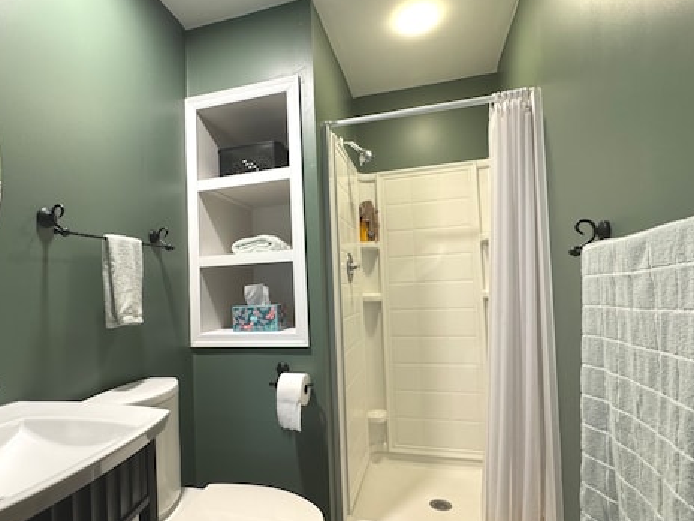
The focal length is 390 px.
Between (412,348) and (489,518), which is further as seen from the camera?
(412,348)

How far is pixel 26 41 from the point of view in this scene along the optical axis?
3.59 feet

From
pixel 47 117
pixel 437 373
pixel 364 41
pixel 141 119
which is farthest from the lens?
pixel 437 373

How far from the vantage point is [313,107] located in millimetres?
1731

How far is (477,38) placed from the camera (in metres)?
2.25

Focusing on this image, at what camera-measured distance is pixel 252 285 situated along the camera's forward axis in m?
2.00

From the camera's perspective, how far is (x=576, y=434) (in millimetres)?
1354

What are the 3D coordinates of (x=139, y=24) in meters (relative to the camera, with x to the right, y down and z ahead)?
(-0.87, -0.97, 1.58)

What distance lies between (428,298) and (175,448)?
1830mm

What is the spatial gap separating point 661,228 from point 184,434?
70.0 inches

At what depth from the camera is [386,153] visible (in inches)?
111

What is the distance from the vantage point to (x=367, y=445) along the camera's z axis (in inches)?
91.5

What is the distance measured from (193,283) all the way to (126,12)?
113 centimetres

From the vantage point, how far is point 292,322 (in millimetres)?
1914

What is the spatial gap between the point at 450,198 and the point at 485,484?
1673 millimetres

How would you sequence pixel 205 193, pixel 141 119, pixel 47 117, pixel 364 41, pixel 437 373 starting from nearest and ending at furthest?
1. pixel 47 117
2. pixel 141 119
3. pixel 205 193
4. pixel 364 41
5. pixel 437 373

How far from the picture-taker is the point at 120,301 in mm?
1217

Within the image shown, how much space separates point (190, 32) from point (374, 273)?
1.71 meters

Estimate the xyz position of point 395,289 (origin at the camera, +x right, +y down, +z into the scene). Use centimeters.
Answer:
(32, 21, 270)

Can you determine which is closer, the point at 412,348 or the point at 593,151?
the point at 593,151

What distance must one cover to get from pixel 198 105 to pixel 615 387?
6.19 feet

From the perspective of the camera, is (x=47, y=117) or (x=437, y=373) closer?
(x=47, y=117)

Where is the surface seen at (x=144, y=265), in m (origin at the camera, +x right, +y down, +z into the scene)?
(-0.82, 0.02, 1.49)
